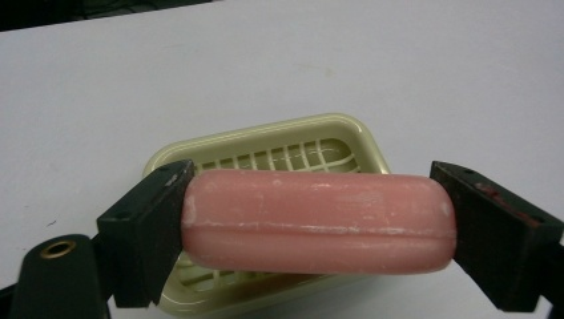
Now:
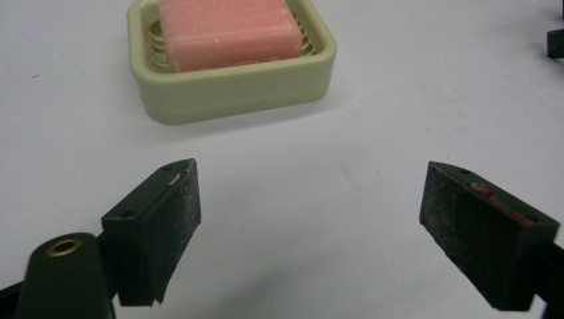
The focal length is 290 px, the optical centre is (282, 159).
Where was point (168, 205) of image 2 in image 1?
on the gripper
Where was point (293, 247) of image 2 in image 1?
out of view
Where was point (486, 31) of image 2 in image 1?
out of view
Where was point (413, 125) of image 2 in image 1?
out of view
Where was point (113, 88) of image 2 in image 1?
hidden
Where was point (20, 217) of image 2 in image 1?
out of view
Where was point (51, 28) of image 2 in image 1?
[77, 149]
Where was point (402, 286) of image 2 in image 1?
out of view
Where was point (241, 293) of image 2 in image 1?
out of view
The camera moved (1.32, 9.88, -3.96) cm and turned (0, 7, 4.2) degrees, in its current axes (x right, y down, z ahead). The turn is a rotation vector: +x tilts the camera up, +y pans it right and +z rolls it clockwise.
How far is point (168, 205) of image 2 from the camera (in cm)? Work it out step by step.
Match in image 1: it moves with the camera, so can't triangulate
Estimated depth ≈ 7.5 cm
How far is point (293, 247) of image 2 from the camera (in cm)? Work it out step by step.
Match in image 1: out of view, so can't triangulate
Estimated depth ≈ 14.4 cm
